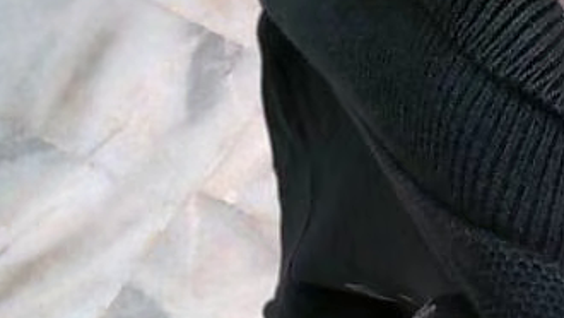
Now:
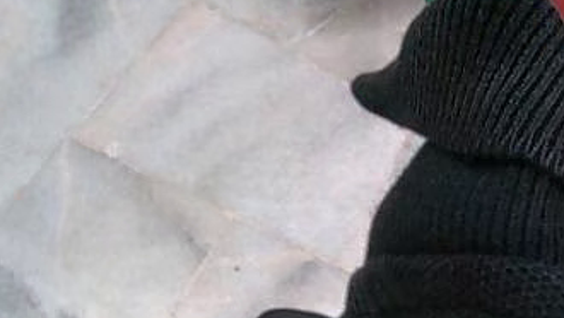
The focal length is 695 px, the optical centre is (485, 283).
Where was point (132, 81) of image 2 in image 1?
[246, 140]
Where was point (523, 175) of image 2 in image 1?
moved
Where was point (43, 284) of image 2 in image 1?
[177, 309]
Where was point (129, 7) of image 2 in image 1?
[243, 80]
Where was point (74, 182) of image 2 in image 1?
[200, 225]
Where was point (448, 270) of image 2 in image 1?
on the gripper
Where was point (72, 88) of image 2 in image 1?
[199, 148]
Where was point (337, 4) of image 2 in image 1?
hidden
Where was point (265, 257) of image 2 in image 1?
hidden
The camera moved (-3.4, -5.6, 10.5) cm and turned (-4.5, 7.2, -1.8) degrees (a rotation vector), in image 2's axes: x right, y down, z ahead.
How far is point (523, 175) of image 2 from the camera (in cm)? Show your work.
In image 1: it moved, so can't triangulate
Estimated depth: about 8.0 cm
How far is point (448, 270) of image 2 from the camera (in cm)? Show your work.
In image 1: it moves with the camera, so can't triangulate
Estimated depth: about 7.6 cm
